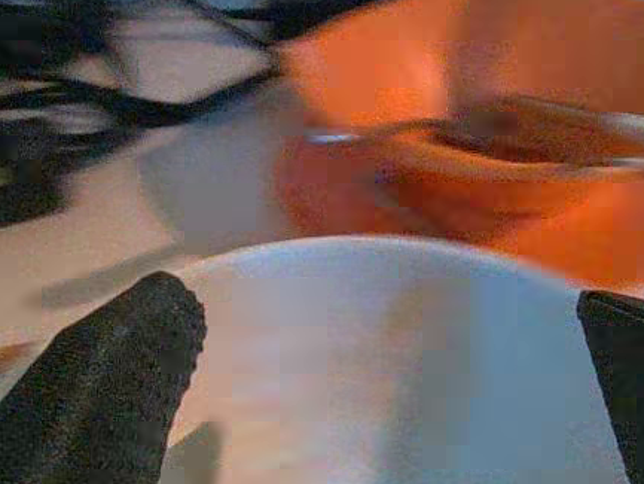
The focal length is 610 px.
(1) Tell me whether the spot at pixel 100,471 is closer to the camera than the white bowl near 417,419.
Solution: Yes.
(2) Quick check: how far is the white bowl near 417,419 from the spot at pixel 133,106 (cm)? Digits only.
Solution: 28.3
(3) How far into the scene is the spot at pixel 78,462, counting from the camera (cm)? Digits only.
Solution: 6.4
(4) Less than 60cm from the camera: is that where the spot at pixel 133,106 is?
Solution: Yes.
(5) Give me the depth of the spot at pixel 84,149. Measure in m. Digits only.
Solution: 0.346
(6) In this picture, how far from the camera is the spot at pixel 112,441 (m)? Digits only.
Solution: 0.071
